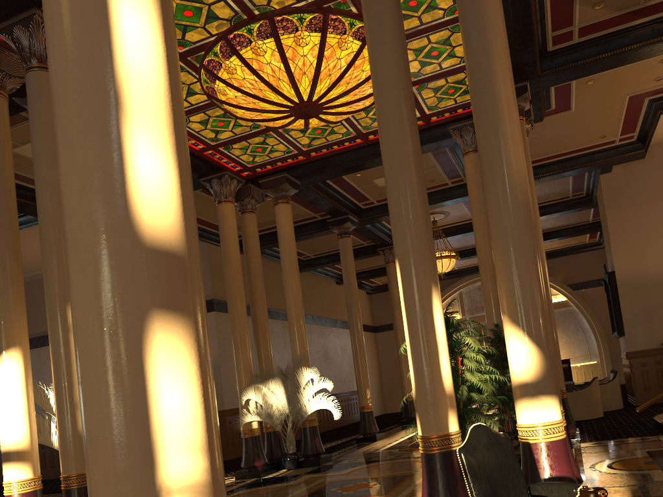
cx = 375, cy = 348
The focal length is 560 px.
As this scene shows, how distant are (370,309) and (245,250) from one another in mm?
16208

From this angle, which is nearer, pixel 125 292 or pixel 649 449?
pixel 125 292

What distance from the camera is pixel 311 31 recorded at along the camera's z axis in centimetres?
715

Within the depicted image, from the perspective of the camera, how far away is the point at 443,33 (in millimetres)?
7959

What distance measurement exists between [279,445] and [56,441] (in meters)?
5.25

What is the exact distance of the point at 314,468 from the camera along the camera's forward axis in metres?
10.6

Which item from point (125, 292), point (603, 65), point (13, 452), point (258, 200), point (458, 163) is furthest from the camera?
point (458, 163)

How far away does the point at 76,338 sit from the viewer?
147 centimetres

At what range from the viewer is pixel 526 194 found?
4517 millimetres

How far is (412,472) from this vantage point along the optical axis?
28.3 feet

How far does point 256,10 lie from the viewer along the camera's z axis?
22.8 ft

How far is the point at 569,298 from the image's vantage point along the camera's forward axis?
24875mm

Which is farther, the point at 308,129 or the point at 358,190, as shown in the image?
the point at 358,190

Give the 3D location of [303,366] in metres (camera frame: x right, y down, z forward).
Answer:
(-1.43, 0.36, 11.26)

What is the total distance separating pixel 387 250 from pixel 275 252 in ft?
11.9

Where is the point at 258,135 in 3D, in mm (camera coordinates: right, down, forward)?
(-2178, -3865, 10202)

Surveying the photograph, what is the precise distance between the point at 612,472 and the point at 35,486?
653 cm

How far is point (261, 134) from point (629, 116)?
754cm

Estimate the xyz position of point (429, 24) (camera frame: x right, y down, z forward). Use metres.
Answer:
(0.67, -4.44, 7.71)

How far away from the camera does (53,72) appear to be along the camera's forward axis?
1508 millimetres

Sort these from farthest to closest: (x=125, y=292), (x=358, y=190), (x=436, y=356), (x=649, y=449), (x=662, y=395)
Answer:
(x=358, y=190)
(x=649, y=449)
(x=662, y=395)
(x=436, y=356)
(x=125, y=292)

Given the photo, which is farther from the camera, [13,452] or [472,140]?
[472,140]

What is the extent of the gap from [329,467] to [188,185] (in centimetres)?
932
